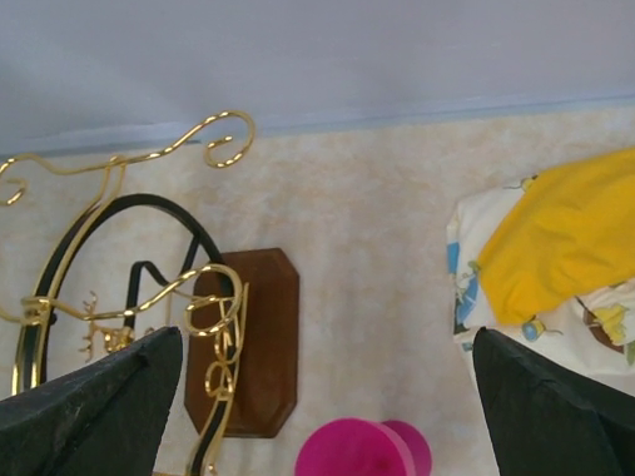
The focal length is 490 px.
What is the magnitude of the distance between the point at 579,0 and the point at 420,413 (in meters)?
0.412

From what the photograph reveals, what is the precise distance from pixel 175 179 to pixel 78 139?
0.209 m

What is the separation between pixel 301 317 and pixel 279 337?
3.3 centimetres

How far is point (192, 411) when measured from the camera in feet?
1.815

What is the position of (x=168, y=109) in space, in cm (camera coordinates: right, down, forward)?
(-20.5, -17.6, 69.4)

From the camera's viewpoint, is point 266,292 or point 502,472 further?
point 266,292

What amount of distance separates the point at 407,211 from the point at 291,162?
0.169 m

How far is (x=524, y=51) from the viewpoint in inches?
19.52

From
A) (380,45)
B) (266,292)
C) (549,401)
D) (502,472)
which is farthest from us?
(266,292)

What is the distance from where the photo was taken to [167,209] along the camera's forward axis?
44.9 cm

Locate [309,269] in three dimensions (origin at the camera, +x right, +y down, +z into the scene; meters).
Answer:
(-0.008, 0.038, 0.577)

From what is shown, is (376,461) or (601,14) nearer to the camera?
(376,461)

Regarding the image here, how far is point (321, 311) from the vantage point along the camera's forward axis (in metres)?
0.556

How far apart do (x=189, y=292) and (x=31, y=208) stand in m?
0.334

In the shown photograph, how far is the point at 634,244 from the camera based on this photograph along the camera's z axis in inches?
16.28

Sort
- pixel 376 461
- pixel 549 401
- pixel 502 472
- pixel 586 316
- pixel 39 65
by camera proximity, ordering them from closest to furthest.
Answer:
1. pixel 549 401
2. pixel 502 472
3. pixel 376 461
4. pixel 586 316
5. pixel 39 65

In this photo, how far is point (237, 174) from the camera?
65.9 centimetres

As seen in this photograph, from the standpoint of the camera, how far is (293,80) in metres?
0.599

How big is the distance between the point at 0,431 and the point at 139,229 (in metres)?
0.647

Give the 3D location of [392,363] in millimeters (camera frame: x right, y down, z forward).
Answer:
(79, 133, 509)

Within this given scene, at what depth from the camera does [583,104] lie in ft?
1.740

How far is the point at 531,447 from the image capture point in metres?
0.101

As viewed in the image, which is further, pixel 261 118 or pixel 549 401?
pixel 261 118
